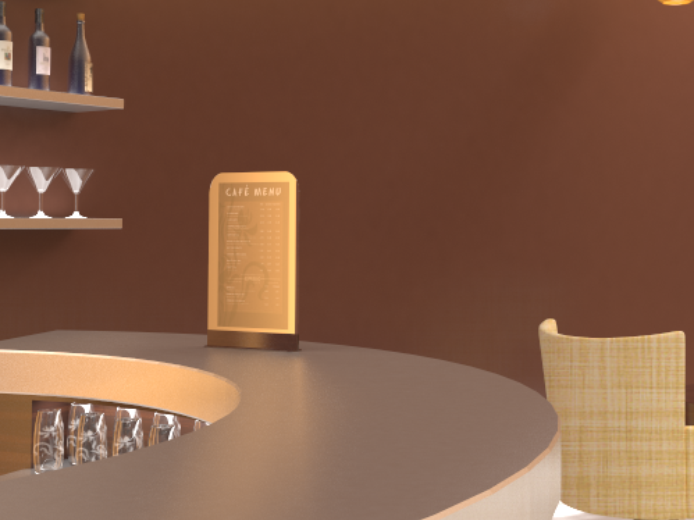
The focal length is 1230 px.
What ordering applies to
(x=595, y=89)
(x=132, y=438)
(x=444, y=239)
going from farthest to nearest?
(x=595, y=89) → (x=444, y=239) → (x=132, y=438)

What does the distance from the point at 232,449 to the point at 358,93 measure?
4.07 meters

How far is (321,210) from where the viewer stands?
5.47m

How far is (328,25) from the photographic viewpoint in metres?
5.46

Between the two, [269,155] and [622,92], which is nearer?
[269,155]

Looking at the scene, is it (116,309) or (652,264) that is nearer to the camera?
(116,309)

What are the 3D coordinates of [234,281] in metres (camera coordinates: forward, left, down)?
(2.97, 0.26, 0.05)

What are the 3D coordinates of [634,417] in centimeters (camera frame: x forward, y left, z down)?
(432, -101, 56)

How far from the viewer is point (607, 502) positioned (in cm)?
442

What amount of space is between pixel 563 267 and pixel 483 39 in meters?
1.26

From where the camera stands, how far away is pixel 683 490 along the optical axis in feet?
14.2

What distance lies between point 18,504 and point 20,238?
3169 millimetres

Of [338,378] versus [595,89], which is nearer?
[338,378]

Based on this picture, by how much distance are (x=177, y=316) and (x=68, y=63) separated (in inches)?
43.8

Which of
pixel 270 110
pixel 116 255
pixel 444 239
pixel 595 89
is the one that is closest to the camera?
pixel 116 255

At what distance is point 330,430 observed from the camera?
5.86ft

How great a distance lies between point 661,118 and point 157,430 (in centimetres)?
471

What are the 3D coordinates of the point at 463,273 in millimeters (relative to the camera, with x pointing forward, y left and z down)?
(5996, -569, 64)

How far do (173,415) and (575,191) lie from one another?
4.03 meters

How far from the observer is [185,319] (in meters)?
4.99

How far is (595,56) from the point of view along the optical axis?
6440mm

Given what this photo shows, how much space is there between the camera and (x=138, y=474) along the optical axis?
149 cm

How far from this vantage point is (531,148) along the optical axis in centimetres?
622
